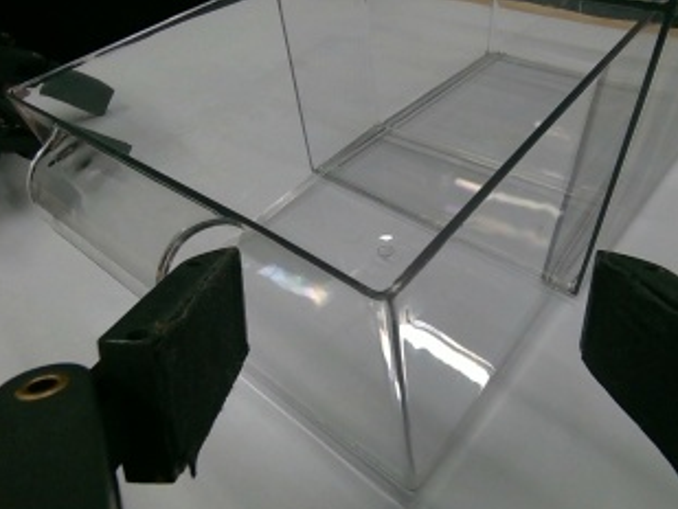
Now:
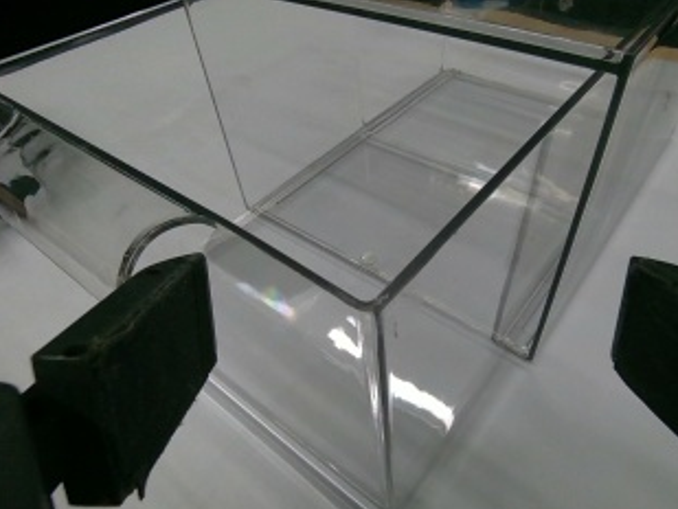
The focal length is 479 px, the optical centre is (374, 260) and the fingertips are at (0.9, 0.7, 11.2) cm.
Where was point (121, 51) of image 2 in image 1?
[199, 33]
